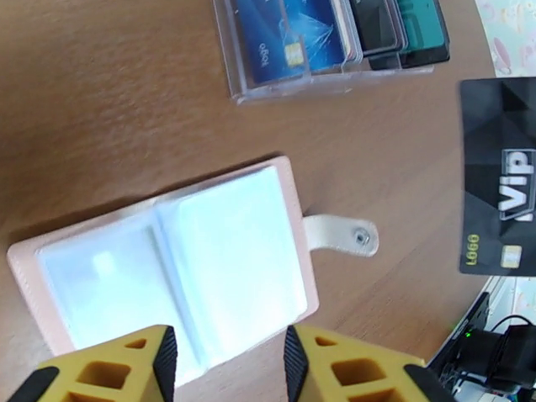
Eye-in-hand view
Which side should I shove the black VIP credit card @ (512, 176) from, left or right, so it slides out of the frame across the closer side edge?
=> left
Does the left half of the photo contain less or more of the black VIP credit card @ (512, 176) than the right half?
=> less
